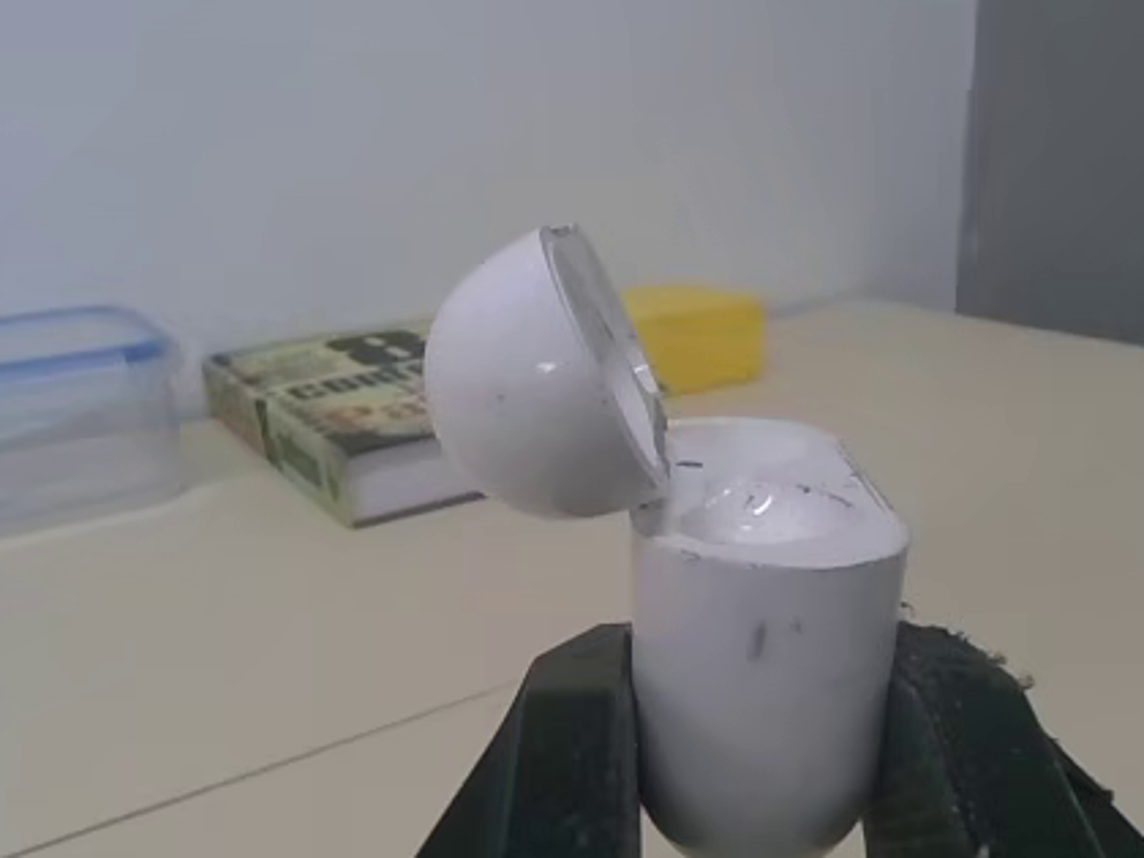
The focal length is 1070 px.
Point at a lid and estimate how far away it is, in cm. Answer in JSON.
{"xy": [540, 390], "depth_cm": 7.1}
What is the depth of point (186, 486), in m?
0.506
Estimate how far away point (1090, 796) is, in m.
0.068
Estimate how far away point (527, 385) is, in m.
0.071
